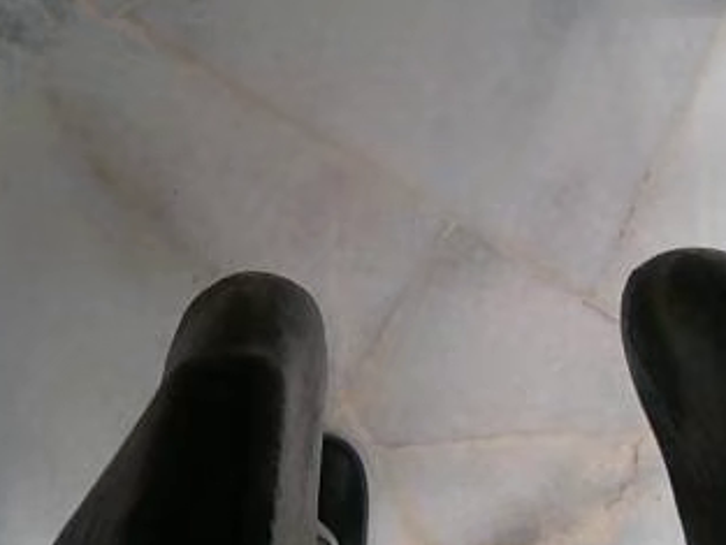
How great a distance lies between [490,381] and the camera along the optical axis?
63.2cm

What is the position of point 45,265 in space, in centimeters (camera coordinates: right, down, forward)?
(-21.7, -0.4, 64.3)

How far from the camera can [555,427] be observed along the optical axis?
62.9 centimetres

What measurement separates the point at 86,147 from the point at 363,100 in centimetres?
19.2

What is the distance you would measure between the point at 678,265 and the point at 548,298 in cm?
54.3

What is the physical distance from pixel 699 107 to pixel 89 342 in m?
0.45

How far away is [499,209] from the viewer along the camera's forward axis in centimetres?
63.5

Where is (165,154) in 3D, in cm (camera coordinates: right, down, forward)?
(-13.5, -8.1, 64.3)

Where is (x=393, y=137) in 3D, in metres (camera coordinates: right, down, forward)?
(0.021, -0.091, 0.639)

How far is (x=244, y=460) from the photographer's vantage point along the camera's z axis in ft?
0.22

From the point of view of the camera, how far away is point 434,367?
24.94 inches

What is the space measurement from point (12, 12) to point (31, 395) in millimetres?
265

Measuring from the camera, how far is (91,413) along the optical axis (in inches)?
25.14

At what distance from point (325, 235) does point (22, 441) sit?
0.820ft

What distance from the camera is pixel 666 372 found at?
0.09 m

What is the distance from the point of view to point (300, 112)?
0.64m

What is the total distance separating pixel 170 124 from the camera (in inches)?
25.35

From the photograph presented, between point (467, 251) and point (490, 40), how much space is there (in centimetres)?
14.6
